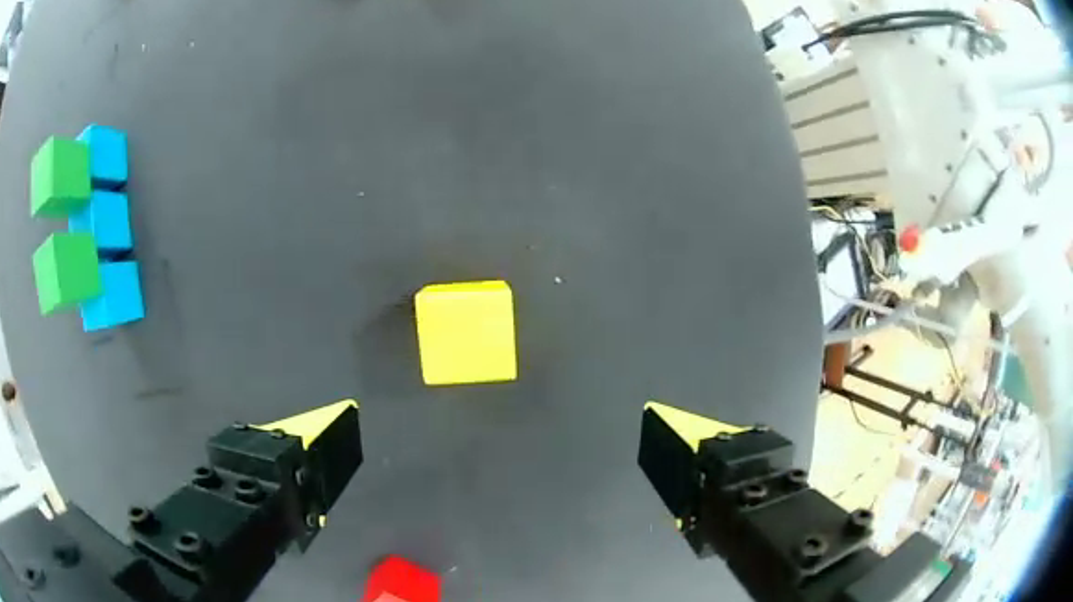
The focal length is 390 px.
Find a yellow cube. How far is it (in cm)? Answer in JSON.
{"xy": [464, 318], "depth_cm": 12.0}
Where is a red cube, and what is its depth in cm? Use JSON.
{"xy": [397, 589], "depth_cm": 13.3}
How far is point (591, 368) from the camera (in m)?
0.157
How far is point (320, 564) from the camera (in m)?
0.154
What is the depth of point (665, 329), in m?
0.158
